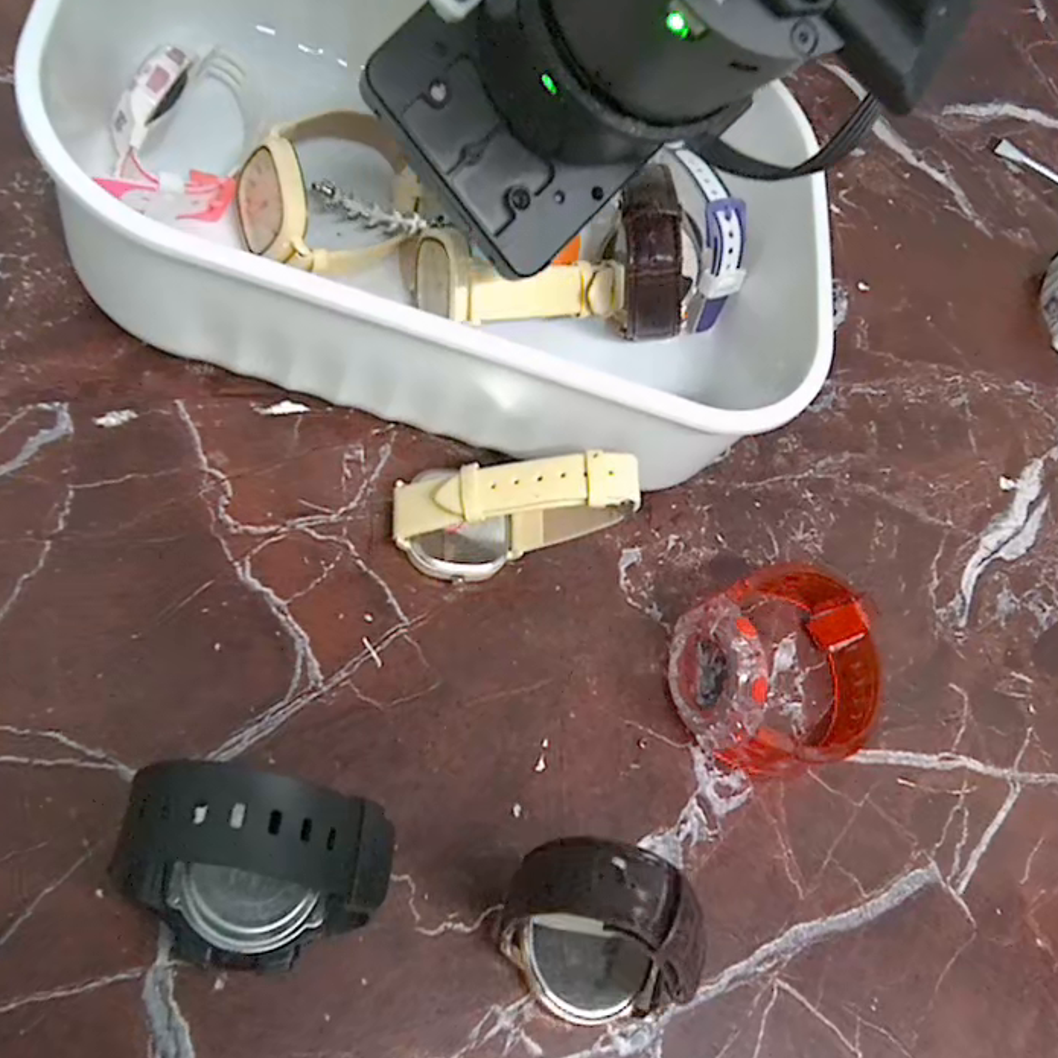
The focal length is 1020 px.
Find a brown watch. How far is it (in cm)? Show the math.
Position in the image: (599, 927)
Edge pixels: (497, 930), (699, 930)
Apparent size = 699 - 497 = 202 px
Physical size: about 5.2 cm
Distance from the camera = focal length * physical size / apparent size = 1020 * 5.2 / 202 = 26.3 cm
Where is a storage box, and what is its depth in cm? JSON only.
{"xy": [349, 350], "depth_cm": 29.1}
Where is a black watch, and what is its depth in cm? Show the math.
Position in the image: (250, 863)
Edge pixels: (117, 834), (381, 904)
Apparent size = sqrt((381 - 117)^2 + (904 - 834)^2) = 273 px
Physical size: about 5.8 cm
Distance from the camera = focal length * physical size / apparent size = 1020 * 5.8 / 273 = 21.7 cm
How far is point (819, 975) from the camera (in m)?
0.314
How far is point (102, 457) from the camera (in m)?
0.295
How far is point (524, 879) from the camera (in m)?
0.265
